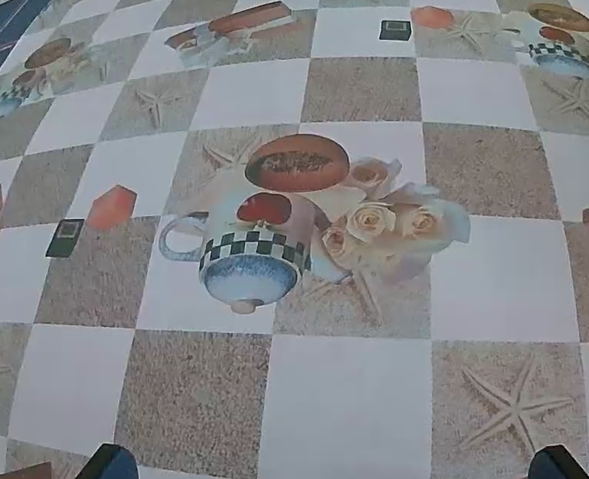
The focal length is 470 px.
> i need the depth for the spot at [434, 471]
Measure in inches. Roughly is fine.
Around 6 in
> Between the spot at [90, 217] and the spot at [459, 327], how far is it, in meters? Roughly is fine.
Around 0.20 m
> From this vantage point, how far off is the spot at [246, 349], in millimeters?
Around 193 mm
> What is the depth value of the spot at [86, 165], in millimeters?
Around 273 mm
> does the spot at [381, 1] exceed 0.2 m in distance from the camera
Yes
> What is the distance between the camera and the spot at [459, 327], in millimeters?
Around 182 mm
